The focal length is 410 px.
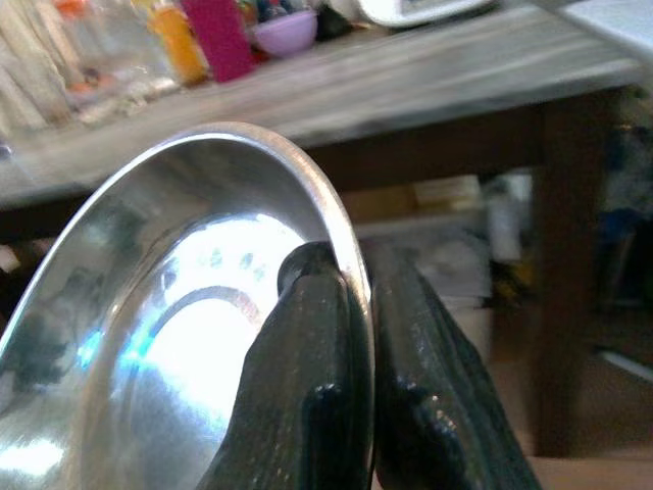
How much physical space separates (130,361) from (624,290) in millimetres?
999

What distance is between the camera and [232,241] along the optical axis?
151 millimetres

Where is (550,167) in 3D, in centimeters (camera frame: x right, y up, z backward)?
(21.4, 6.9, -39.3)

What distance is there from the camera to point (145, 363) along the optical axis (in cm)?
15.7

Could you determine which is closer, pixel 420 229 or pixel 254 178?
pixel 254 178

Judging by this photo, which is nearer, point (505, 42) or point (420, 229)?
point (505, 42)

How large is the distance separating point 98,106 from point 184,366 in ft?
2.784

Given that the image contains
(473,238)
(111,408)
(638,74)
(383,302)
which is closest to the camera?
(383,302)

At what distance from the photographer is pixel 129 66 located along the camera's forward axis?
100.2 cm

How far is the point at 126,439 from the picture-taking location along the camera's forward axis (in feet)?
0.486

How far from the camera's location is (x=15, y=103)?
0.927 meters

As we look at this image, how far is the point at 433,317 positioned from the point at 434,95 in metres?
0.367

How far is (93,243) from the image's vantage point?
0.159m

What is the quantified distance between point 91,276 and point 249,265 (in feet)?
0.222

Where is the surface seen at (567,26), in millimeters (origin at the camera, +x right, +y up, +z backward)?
(267, 237, -457)

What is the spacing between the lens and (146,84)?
0.906 metres

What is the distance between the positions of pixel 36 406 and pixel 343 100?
393mm

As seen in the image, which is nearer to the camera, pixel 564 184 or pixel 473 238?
pixel 564 184

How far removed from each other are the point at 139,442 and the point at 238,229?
0.083 m

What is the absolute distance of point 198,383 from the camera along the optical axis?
0.467ft

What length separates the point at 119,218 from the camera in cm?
15.7

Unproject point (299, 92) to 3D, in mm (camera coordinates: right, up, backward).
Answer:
(-36, 196, -547)

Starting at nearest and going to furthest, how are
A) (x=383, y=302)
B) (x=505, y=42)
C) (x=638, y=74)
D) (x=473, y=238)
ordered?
(x=383, y=302)
(x=638, y=74)
(x=505, y=42)
(x=473, y=238)
